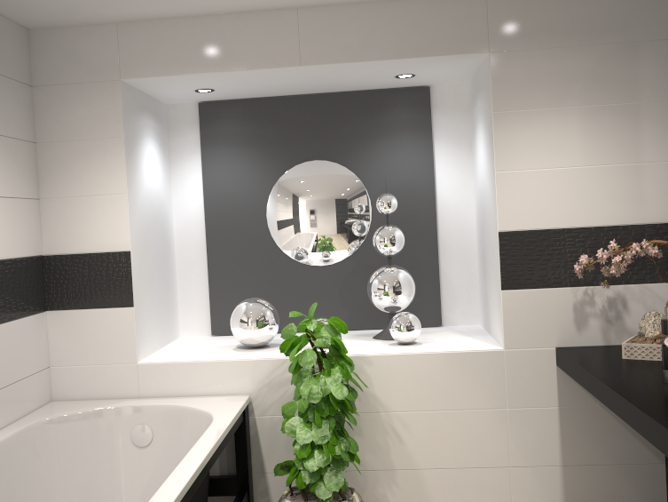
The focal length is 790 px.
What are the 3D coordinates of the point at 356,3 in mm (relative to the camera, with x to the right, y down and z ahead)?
(105, -1175, 3734)

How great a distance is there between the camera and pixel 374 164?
458 centimetres

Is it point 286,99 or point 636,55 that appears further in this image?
point 286,99

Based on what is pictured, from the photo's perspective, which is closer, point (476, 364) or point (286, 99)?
point (476, 364)

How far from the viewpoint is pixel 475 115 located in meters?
4.30

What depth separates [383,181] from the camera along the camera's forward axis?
4578mm

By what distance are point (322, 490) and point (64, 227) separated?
1.78 meters

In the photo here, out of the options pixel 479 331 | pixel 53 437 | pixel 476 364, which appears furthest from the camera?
pixel 479 331

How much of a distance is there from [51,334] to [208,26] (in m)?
1.71

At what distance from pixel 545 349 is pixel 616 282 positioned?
456mm

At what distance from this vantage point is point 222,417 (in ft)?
11.2

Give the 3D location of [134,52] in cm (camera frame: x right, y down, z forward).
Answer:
(-98, -97, 380)

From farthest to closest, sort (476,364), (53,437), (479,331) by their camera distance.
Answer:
1. (479,331)
2. (476,364)
3. (53,437)

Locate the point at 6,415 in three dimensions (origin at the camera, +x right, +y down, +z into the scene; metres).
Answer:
(-1.44, 0.72, 3.43)

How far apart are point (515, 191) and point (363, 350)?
3.49ft

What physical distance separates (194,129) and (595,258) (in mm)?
2377

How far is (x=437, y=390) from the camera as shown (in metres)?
3.79

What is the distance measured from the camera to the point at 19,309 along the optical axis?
11.8 ft

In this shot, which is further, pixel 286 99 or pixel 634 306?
pixel 286 99

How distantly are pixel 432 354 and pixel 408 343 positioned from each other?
0.25 meters

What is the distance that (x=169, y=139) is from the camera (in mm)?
4663

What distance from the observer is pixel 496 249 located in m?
3.83

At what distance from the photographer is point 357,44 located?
12.3 ft
